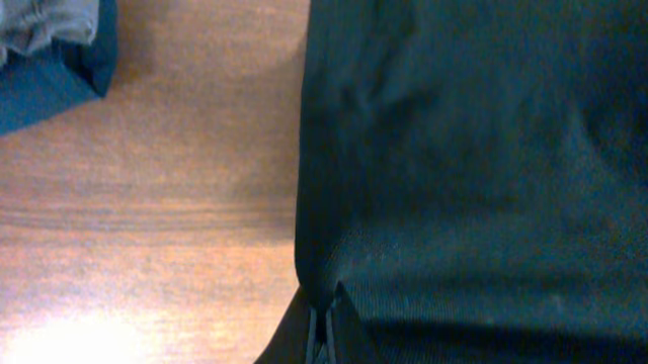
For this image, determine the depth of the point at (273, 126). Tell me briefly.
Around 25.1cm.
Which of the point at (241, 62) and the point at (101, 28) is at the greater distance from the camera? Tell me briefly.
Probably the point at (241, 62).
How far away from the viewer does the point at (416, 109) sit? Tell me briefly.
Depth: 26.1cm.
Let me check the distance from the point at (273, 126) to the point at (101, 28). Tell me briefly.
Somewhere around 12.4cm.
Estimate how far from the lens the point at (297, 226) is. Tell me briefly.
25.2cm, roughly.
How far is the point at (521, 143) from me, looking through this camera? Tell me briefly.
Roughly 26.7cm.
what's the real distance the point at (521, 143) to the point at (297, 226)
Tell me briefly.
My estimate is 19.5cm.
